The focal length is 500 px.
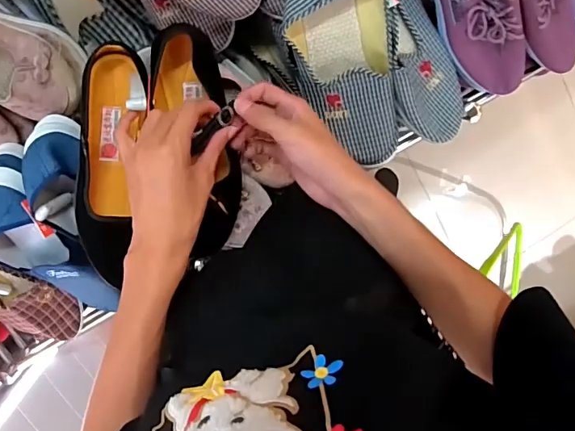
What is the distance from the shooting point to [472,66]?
0.530 m

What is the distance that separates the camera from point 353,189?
430mm

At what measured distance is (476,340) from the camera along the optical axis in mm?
409

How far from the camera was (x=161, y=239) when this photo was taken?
0.392 meters

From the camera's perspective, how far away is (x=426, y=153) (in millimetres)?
1520

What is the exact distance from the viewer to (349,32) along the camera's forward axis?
1.647 ft

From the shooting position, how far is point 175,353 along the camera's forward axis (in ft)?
1.422

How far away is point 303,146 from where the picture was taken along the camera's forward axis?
1.417 feet

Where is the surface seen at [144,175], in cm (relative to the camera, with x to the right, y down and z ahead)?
(-11.4, -3.3, 38.9)

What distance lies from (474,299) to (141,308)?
287 mm

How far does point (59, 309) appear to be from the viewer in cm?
61.0

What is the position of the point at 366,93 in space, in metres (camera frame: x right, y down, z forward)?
(0.087, -0.130, 0.520)

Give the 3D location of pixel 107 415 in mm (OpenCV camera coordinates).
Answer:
(-152, 172, 381)

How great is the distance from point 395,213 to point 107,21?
408mm
